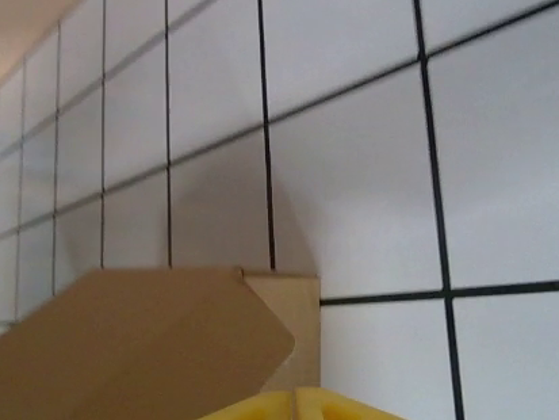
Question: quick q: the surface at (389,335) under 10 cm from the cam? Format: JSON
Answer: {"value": false}

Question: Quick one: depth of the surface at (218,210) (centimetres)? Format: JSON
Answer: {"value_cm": 32.3}

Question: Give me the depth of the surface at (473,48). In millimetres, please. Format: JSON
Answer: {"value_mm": 213}

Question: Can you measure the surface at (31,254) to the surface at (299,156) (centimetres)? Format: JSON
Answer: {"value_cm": 38.2}

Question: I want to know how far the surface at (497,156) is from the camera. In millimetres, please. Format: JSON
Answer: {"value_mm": 201}

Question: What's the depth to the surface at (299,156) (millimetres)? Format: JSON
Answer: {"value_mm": 278}

